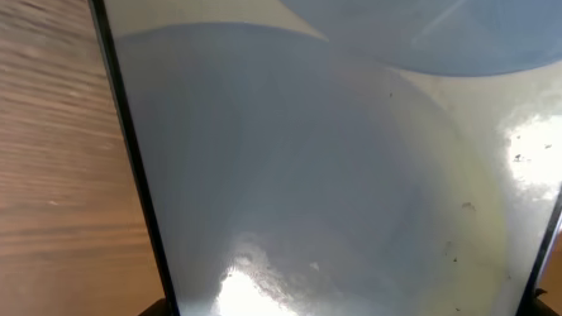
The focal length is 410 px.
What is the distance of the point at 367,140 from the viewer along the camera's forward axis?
0.07 meters

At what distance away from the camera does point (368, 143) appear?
0.07 m

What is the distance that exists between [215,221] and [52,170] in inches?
5.02

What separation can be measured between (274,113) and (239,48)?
11mm

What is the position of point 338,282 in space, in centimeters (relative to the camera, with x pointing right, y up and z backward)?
(1.2, -2.5, -8.0)

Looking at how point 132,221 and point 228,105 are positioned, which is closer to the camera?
point 228,105

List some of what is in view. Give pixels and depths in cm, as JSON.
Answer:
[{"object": "phone", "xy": [355, 164], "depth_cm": 6.9}]

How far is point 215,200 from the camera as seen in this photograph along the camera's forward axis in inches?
2.95

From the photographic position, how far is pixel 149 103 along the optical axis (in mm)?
68

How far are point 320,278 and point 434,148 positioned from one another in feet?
0.11

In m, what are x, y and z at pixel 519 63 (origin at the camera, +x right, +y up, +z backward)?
(0.035, 0.014, -0.057)

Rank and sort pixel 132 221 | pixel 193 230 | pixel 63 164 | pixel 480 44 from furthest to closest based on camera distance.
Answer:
pixel 132 221 → pixel 63 164 → pixel 193 230 → pixel 480 44

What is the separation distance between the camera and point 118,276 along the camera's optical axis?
0.860 ft

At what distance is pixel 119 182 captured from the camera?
19.5cm

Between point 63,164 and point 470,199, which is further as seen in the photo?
point 63,164

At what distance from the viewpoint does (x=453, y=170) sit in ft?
0.22

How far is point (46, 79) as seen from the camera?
0.14 metres
